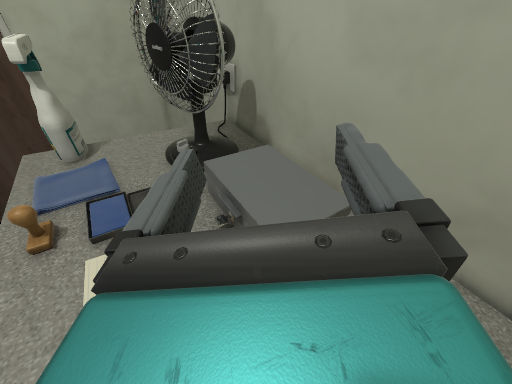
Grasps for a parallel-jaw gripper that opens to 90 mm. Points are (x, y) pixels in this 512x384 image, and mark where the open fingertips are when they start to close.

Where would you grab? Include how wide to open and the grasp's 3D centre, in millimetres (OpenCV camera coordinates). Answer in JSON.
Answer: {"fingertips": [[7, 227], [49, 216]], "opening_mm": 51, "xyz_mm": [-364, 48, 346]}

